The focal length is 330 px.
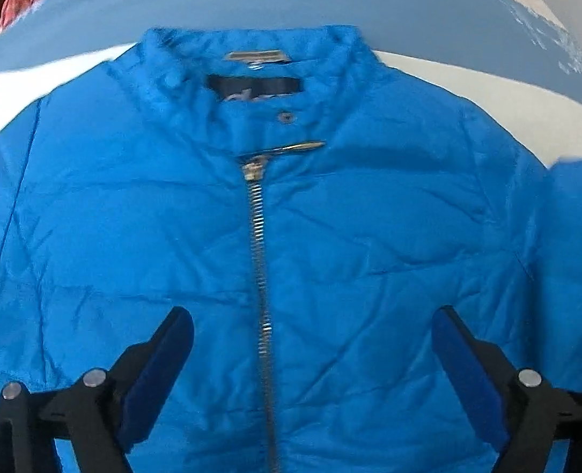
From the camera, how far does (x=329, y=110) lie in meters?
0.206

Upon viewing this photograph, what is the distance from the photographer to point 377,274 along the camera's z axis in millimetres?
167

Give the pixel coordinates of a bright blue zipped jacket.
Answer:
(258, 248)

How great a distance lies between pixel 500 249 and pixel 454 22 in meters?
0.309

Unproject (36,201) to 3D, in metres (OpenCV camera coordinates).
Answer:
(-0.161, -0.020, 0.160)

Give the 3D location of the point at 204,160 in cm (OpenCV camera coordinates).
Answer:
(-5.0, -4.3, 18.0)

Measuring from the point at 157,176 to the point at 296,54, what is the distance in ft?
0.470

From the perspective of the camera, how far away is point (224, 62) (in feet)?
0.696

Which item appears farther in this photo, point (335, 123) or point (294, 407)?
point (335, 123)

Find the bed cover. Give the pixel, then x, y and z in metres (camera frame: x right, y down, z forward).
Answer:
(471,51), at (0.203, -0.212, 0.289)

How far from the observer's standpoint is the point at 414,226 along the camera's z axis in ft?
0.586

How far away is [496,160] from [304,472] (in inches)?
9.35

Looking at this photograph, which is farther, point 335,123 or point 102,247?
point 335,123

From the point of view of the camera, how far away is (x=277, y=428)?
13.8cm

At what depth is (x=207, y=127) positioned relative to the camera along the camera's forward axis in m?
0.188

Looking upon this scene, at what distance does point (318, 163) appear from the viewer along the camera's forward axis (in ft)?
0.615

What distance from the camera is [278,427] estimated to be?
0.454ft

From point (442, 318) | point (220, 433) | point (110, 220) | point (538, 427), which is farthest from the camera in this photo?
point (110, 220)

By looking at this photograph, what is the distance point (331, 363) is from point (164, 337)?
8.9cm
